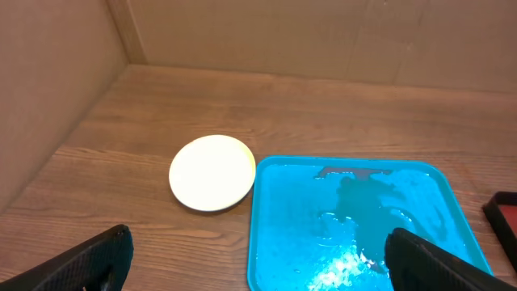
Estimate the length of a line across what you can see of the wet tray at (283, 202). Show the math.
Actual size: about 41.6 cm
Opposite edges: (250, 223), (468, 223)
Apparent size = 468 - 250 = 218 px
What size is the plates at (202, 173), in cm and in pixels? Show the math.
Actual size: about 18.8 cm
Opposite edges: (169, 173), (255, 173)
Apparent size = 255 - 169 = 86 px
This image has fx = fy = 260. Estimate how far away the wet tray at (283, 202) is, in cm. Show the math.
Depth = focal length * actual size / apparent size = 260 * 41.6 / 218 = 49.6 cm
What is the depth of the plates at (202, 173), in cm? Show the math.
Depth = focal length * actual size / apparent size = 260 * 18.8 / 86 = 56.8 cm
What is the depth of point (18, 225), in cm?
51.7
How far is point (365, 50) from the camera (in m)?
0.750
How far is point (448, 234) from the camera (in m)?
0.494
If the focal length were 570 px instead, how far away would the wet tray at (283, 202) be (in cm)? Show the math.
Depth = focal length * actual size / apparent size = 570 * 41.6 / 218 = 108.8 cm
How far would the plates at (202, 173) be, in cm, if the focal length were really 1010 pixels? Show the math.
Depth = focal length * actual size / apparent size = 1010 * 18.8 / 86 = 220.8 cm
